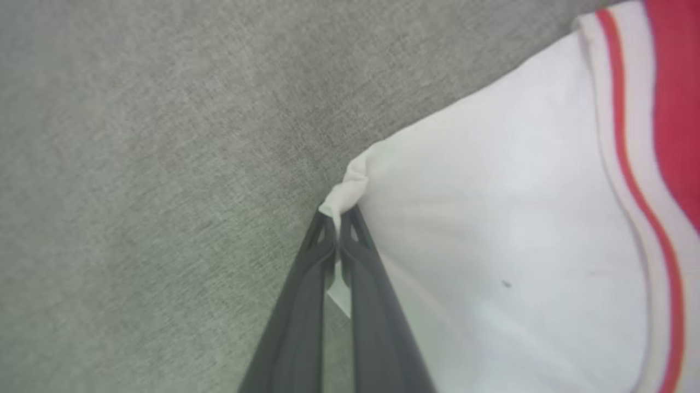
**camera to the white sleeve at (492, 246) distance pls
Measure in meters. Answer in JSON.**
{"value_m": 0.10}

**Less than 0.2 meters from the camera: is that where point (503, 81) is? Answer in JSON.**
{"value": true}

